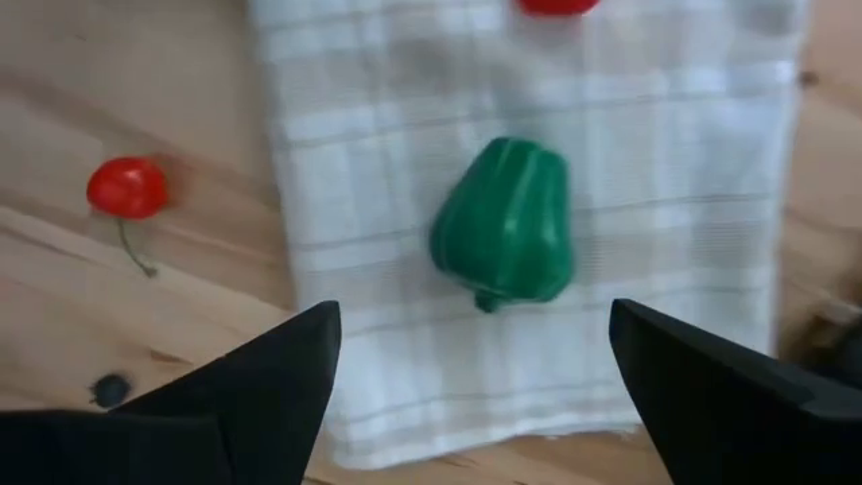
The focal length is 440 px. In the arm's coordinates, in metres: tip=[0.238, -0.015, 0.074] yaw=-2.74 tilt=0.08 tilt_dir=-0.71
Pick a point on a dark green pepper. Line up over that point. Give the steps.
Dark green pepper: at (501, 240)
Going straight down, the gripper lands at: (474, 266)
Error right in the picture ≈ 0.008 m
Error up in the picture ≈ 0.009 m
Picture right, in the arm's axes = (cos(yaw), sin(yaw)) = (cos(-2.74), sin(-2.74)) = (-0.920, -0.391)
Picture up, in the arm's axes = (-sin(yaw), cos(yaw)) = (0.391, -0.920)
Move = error right * picture right + error up * picture up = 0.008 * (-0.920, -0.391) + 0.009 * (0.391, -0.920) = (-0.004, -0.011) m
Target = tip + move = (0.238, -0.015) + (-0.004, -0.011) = (0.234, -0.026) m
Distance to move = sqrt((-0.004)^2 + (-0.011)^2) = 0.012 m
Lined up to begin with (within 0.02 m)? 0.012 < 0.02, so yes
